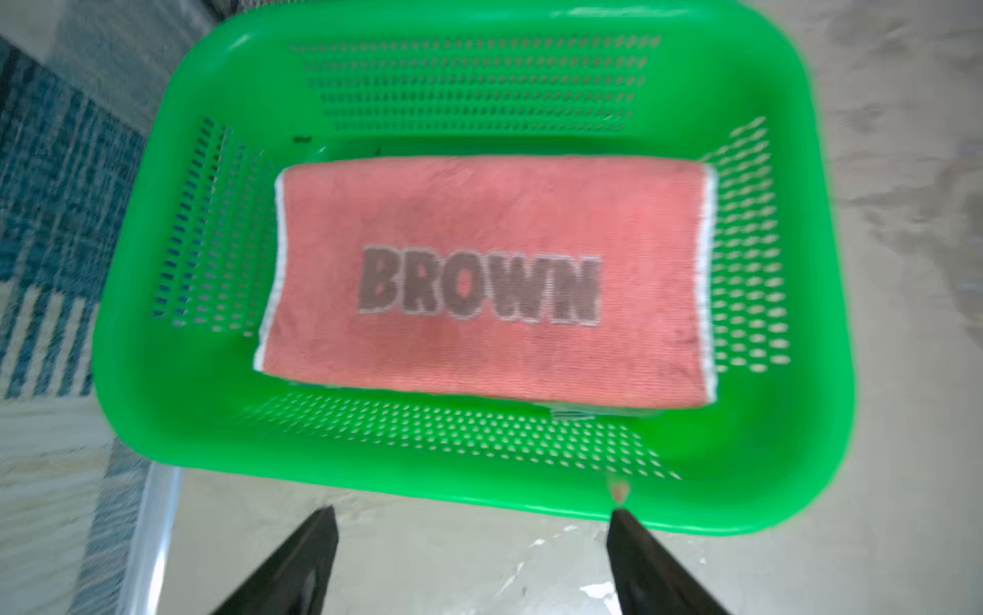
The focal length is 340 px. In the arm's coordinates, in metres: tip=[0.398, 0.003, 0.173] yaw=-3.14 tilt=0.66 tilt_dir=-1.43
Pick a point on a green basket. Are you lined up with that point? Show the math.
Green basket: pixel (372, 474)
Where the gripper would land if lowered straight down: (488, 427)
Offset right in the picture ≈ -0.052 m
Offset up in the picture ≈ -0.014 m
Picture right, in the arm's axes = (cos(yaw), sin(yaw)) = (cos(-3.14), sin(-3.14)) = (-1.000, -0.002)
Picture up, in the arm's axes = (-sin(yaw), cos(yaw)) = (0.002, -1.000)
Move = offset right × picture right + offset up × picture up = -0.052 × (-1.000, -0.002) + (-0.014) × (0.002, -1.000) = (0.052, 0.014) m
New position = tip + move = (0.398, 0.003) + (0.052, 0.014) = (0.450, 0.017) m
Distance to move = √(0.052² + 0.014²) = 0.054 m
Lined up (within 0.02 m)? 0.054 ≥ 0.02, so no
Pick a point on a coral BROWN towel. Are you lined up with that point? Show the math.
Coral BROWN towel: pixel (489, 277)
Where the gripper would land if lowered straight down: (488, 427)
Offset right in the picture ≈ 0.001 m
Offset up in the picture ≈ 0.082 m
Picture right, in the arm's axes = (cos(yaw), sin(yaw)) = (cos(-3.14), sin(-3.14)) = (-1.000, -0.002)
Picture up, in the arm's axes = (-sin(yaw), cos(yaw)) = (0.002, -1.000)
Move = offset right × picture right + offset up × picture up = 0.001 × (-1.000, -0.002) + 0.082 × (0.002, -1.000) = (-0.001, -0.082) m
New position = tip + move = (0.398, 0.003) + (-0.001, -0.082) = (0.397, -0.079) m
Distance to move = √((-0.001)² + (-0.082)²) = 0.082 m
Lined up (within 0.02 m)? 0.082 ≥ 0.02, so no
